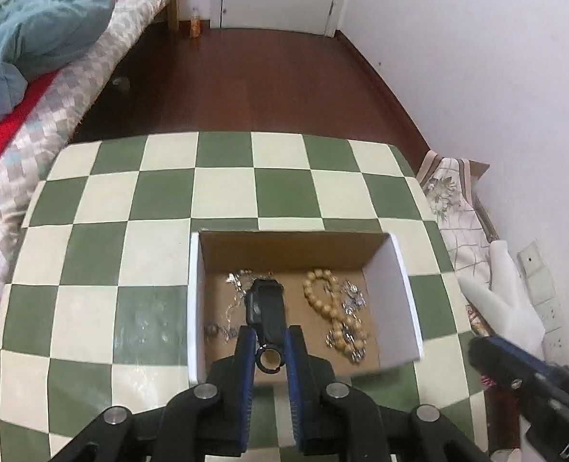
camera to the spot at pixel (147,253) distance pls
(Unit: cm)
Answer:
29.0 cm
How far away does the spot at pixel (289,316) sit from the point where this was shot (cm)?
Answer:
27.9 cm
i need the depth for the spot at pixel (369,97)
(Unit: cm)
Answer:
146.2 cm
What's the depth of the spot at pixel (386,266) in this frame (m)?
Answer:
0.272 m
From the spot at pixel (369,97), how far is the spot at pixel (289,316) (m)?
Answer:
1.514 m
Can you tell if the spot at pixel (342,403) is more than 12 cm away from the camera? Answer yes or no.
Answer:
No
